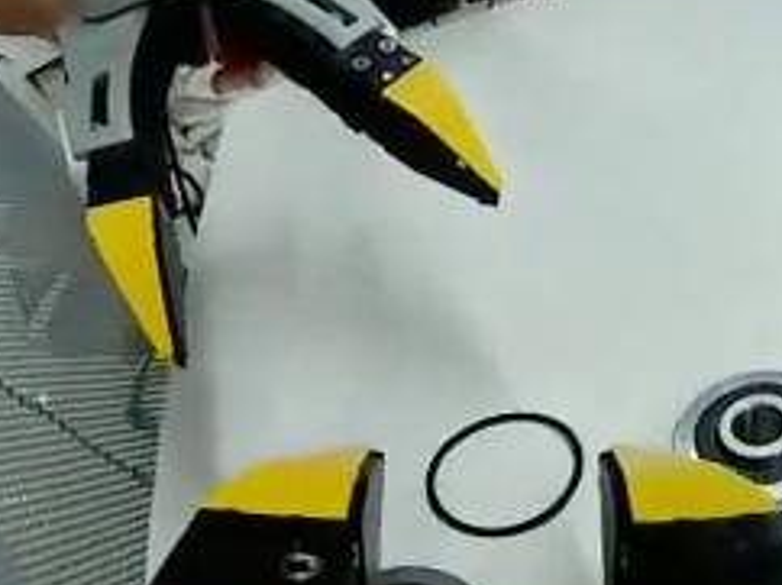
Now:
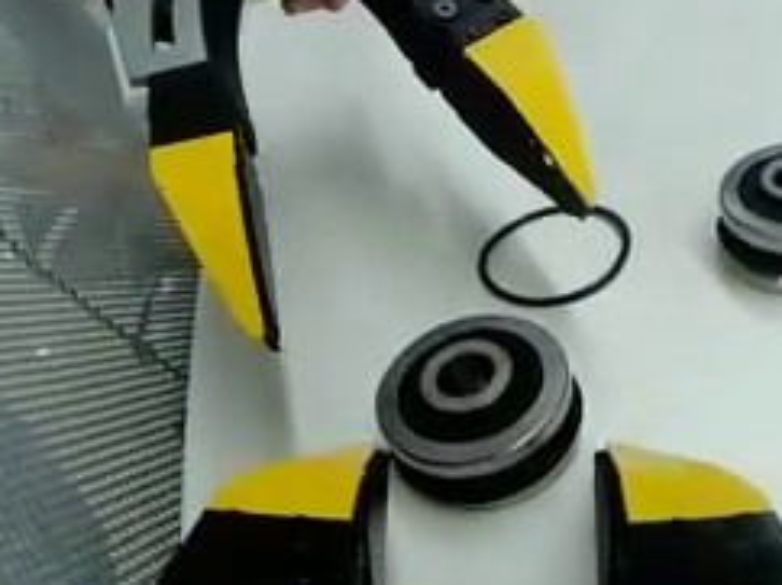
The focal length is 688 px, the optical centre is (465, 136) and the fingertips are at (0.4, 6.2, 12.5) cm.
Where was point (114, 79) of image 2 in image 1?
[63, 167]
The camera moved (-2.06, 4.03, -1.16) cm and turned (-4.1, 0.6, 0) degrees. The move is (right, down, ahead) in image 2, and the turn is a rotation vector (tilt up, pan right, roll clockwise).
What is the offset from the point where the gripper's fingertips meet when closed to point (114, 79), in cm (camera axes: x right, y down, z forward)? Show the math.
Same point in image 1: (63, 167)
Lens distortion: too large to triangulate
Estimated depth ≈ 30.3 cm
Right of the camera ≈ -17.0 cm
Down from the camera ≈ -2.8 cm
From the fingertips = (right, down, depth) - fingertips = (-17.0, -2.8, 30.3) - (0.4, 6.2, 12.5) = (-17.4, -9.0, 17.8) cm
Between the fingers? no
